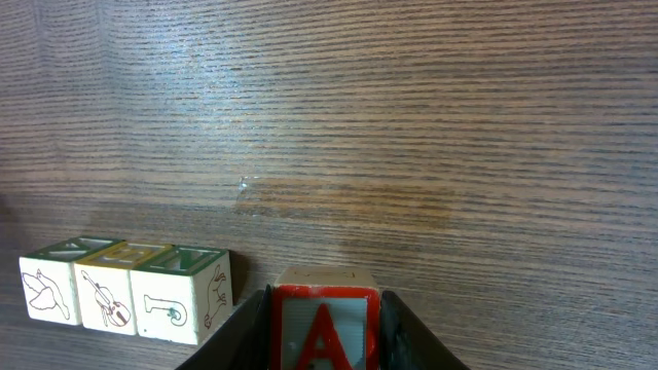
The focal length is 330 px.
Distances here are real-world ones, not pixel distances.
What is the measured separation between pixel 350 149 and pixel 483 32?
0.064 metres

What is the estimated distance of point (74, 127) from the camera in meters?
0.165

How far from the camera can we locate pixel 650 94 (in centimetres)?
11.0

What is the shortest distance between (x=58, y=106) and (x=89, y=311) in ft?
0.336

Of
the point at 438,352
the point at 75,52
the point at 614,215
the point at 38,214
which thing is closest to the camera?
the point at 438,352

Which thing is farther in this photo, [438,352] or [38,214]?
[38,214]

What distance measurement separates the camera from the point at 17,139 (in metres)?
0.175

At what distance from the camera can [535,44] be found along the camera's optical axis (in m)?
0.115

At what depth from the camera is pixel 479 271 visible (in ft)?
0.433

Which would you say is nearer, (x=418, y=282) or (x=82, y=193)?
(x=418, y=282)

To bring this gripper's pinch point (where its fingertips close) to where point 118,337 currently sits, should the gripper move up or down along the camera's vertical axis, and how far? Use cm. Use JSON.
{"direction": "down", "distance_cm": 5.0}

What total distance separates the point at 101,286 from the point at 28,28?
0.434 feet

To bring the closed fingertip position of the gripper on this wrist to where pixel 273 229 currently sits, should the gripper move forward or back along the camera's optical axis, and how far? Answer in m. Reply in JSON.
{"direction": "forward", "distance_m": 0.054}

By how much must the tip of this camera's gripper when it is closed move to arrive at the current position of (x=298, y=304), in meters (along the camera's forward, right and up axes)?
(-0.010, -0.007, 0.004)

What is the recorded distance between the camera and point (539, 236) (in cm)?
12.5

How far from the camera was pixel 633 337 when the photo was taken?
0.404 feet

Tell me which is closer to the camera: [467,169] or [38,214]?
[467,169]

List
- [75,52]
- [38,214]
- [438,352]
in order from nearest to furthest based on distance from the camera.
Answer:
[438,352] < [75,52] < [38,214]

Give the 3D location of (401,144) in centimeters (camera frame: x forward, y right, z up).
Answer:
(13.1, 3.0, 1.5)

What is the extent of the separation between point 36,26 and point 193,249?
0.438 feet

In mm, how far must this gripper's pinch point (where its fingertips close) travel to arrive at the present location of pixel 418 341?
36

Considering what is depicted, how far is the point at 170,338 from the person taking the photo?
0.136 meters

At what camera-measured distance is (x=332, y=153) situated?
0.451 feet

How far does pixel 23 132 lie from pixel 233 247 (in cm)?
13.1

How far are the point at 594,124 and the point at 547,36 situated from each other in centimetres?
3.5

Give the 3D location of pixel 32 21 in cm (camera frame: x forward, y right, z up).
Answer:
(16.1, -14.3, 7.9)

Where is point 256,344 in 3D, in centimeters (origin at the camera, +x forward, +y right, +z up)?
(7.5, -1.6, -3.7)
